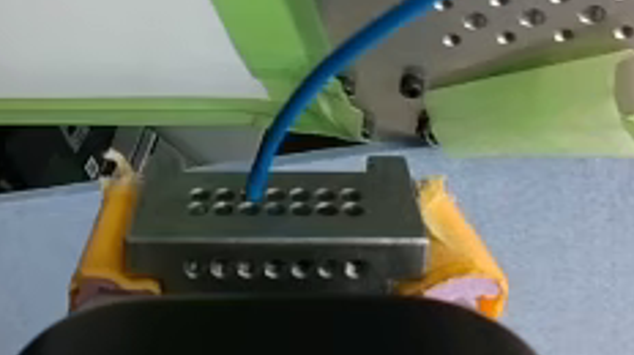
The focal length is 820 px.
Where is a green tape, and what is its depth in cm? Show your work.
Pixel: (539, 110)
Edges: (437, 137), (618, 106)
Size in the image = sqrt((618 - 437)^2 + (137 - 106)^2) = 184 px
Actual size: about 7.4 cm
Depth = focal length * actual size / size in the image = 820 * 7.4 / 184 = 33.0 cm
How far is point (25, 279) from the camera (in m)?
0.47
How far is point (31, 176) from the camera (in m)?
0.89
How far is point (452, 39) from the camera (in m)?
0.32
